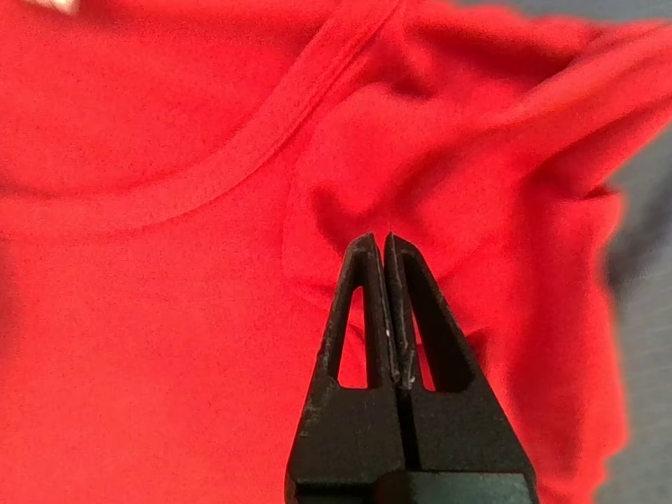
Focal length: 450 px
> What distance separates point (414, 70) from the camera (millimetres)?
142 millimetres
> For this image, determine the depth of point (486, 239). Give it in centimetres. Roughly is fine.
15 centimetres
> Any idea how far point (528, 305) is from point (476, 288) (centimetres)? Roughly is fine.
2 centimetres
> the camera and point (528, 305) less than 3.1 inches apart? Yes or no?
no
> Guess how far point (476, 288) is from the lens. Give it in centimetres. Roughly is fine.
15 centimetres
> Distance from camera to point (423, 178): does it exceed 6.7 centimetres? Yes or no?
yes
